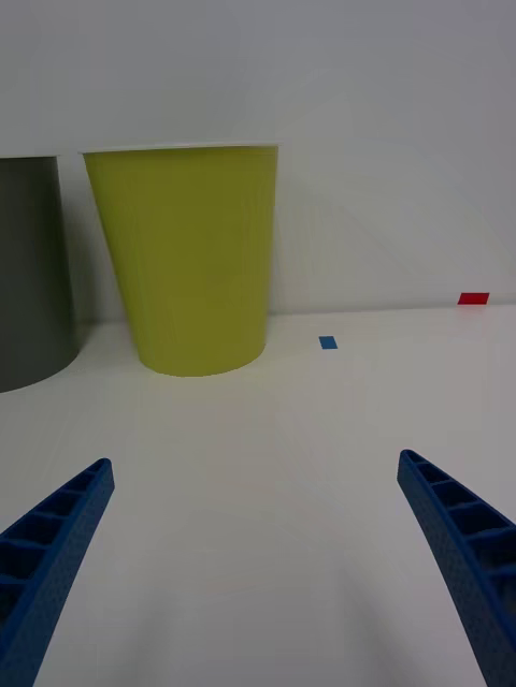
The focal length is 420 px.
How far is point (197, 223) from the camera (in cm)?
38.5
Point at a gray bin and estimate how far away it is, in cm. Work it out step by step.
Pixel: (37, 313)
Edge pixels: (39, 158), (39, 380)
Apparent span = 380 - 158 = 222 px
Physical span ≈ 22.8 cm
Depth = focal length × physical span / apparent span = 420 × 22.8 / 222 = 43.1 cm
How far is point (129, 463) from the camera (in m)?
0.337
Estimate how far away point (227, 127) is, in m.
0.515
